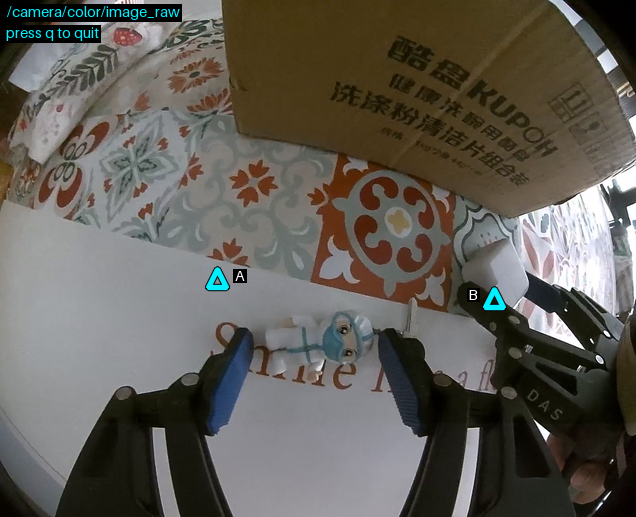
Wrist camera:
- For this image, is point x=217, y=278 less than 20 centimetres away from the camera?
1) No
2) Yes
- 2) Yes
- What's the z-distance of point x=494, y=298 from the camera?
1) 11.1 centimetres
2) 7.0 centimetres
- 1) 11.1 centimetres
